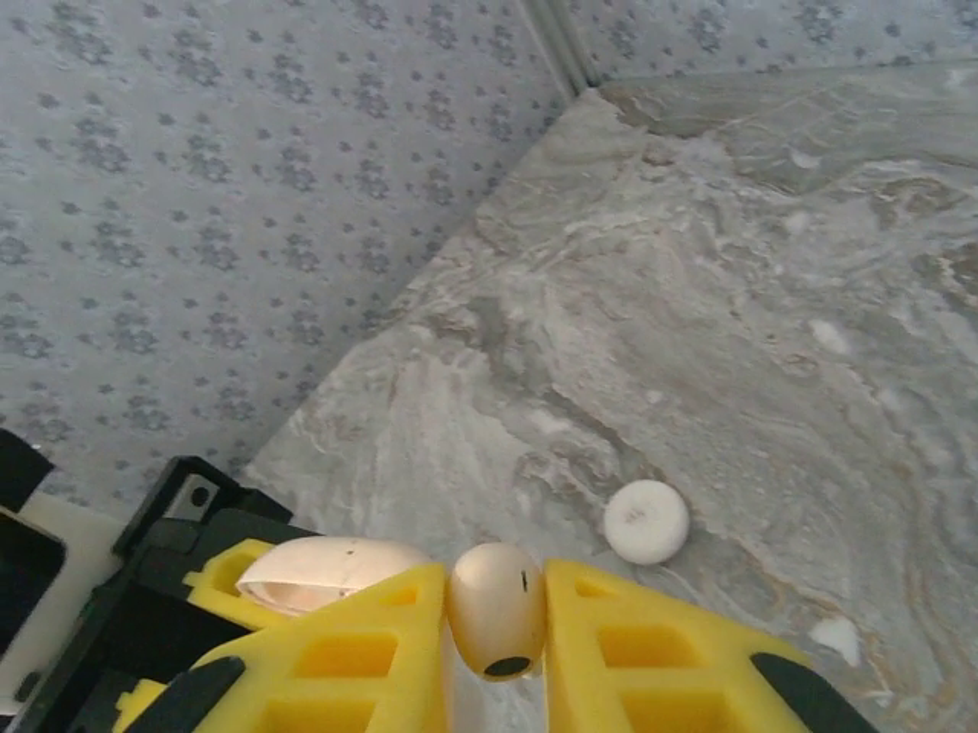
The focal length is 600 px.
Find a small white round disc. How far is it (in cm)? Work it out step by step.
Pixel: (647, 518)
Endpoints: (623, 487), (670, 557)
Apparent span = √((670 − 623)² + (557 − 487)²) = 84 px
True span ≈ 4.8 cm
Depth = focal length × true span ÷ apparent span = 600 × 4.8 ÷ 84 = 34.3 cm
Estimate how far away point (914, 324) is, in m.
0.345
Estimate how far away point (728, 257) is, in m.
0.452
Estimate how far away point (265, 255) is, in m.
0.634
